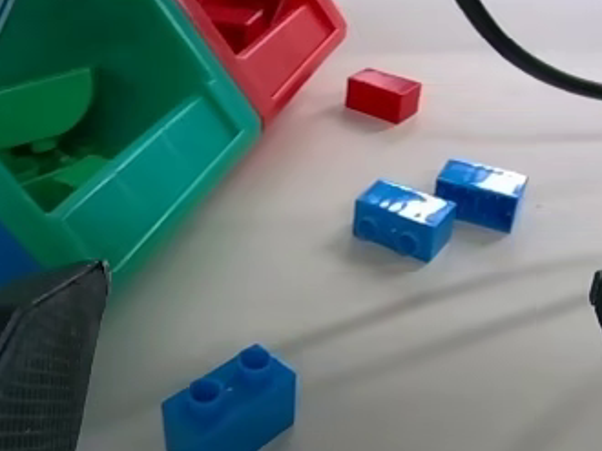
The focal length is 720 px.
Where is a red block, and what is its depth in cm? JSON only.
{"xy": [382, 95], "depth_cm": 33.6}
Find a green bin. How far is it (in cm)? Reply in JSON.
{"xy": [126, 70], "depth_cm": 25.9}
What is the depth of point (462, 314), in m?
0.23
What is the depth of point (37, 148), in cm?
24.3
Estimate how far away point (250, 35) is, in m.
0.31
